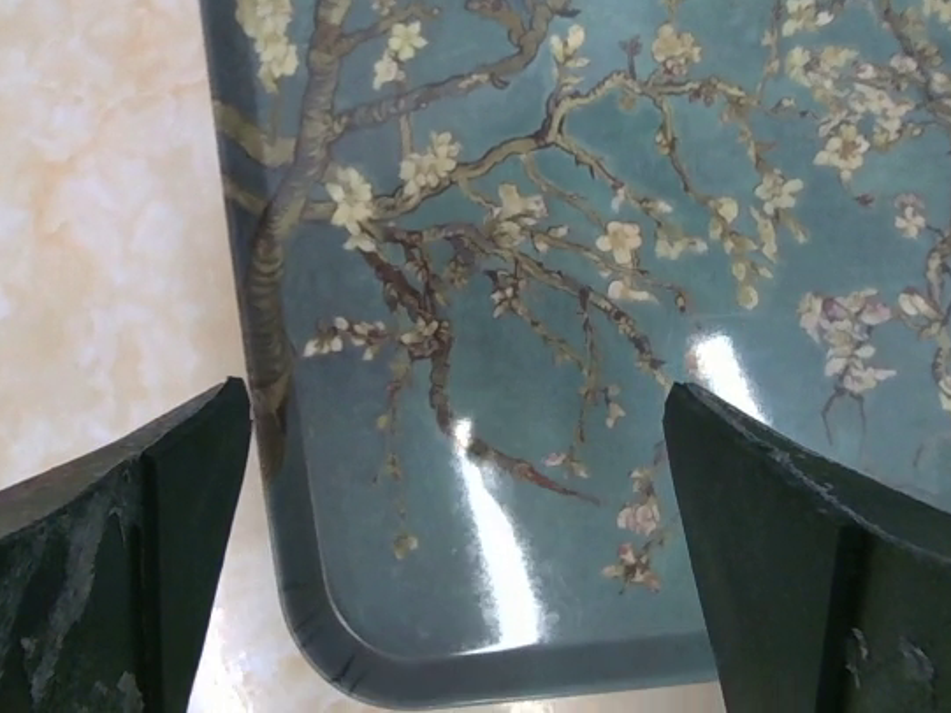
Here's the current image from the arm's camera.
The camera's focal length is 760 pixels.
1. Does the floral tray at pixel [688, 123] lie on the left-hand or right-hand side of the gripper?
Right.
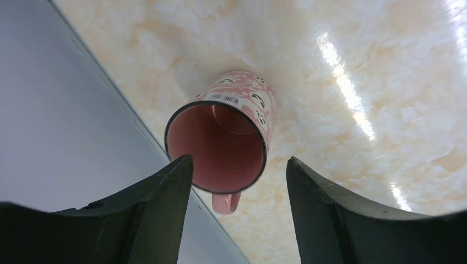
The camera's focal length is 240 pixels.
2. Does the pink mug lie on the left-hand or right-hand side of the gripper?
Left.
